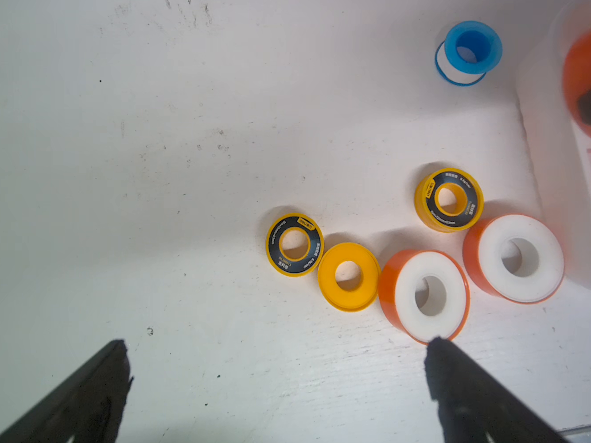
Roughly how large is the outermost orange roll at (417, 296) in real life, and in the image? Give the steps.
Actual span ≈ 7.6 cm
Edge pixels: (379, 296), (469, 296)
Span in pixels = 469 − 379 = 90 px
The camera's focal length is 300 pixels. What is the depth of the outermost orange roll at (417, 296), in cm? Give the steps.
Distance = focal length × actual span / span in pixels = 300 × 7.6 / 90 = 25.3 cm
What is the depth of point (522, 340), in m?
0.265
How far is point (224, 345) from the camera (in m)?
0.277
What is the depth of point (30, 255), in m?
0.302
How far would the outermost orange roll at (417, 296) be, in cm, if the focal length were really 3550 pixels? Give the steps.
Distance = focal length × actual span / span in pixels = 3550 × 7.6 / 90 = 299.8 cm
